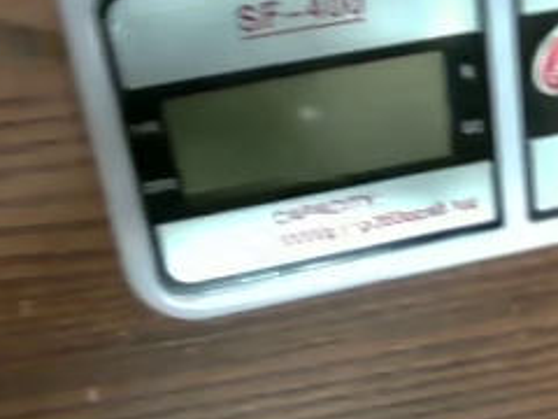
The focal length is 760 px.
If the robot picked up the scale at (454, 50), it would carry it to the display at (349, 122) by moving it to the left in the frame.
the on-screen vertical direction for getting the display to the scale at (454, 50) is up
